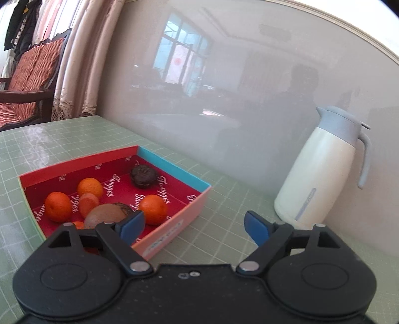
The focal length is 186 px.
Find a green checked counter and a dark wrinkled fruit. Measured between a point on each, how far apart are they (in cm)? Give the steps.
Green checked counter: pixel (224, 231), depth ≈ 28.3 cm
Dark wrinkled fruit: pixel (143, 176), depth ≈ 31.1 cm
Offset across the image ≈ 16.1 cm
Depth offset = 31.1 - 28.3 = 2.8 cm
Total distance = √(offset across the image² + depth offset²) = √(16.1² + 2.8²) = 16.3 cm
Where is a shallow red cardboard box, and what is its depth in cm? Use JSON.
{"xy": [174, 224], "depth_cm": 20.5}
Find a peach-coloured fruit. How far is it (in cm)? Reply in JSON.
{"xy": [88, 203], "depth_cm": 20.7}
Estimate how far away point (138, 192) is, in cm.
30.6
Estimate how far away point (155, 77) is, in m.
0.535
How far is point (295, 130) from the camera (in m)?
0.402
